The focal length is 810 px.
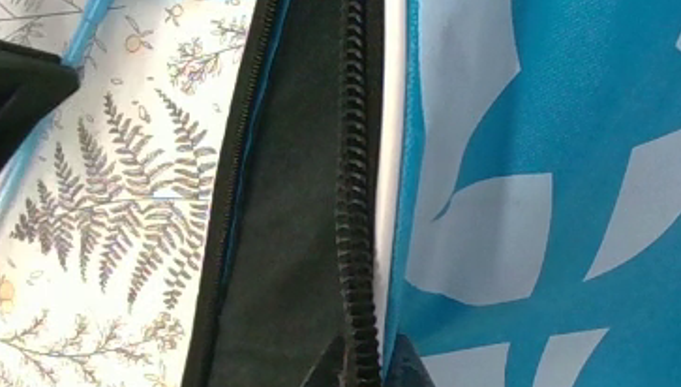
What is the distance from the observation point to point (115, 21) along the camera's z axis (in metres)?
0.389

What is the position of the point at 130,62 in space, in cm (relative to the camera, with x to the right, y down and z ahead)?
(-9.7, -5.9, 38.4)

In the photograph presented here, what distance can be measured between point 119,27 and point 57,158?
7.0 cm

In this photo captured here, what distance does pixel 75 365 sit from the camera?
38.6 centimetres

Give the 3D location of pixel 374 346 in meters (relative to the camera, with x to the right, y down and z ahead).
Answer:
(0.005, 0.020, 0.107)

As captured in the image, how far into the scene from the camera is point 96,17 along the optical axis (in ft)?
1.294

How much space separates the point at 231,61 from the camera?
359mm

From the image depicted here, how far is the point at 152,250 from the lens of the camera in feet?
1.216

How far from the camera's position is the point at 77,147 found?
39.4cm

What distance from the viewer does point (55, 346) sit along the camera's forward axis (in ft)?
1.287

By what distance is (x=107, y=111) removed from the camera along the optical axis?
1.272 ft

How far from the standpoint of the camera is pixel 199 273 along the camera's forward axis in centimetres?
35.8

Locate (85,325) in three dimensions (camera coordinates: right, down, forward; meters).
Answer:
(-0.120, 0.063, 0.385)
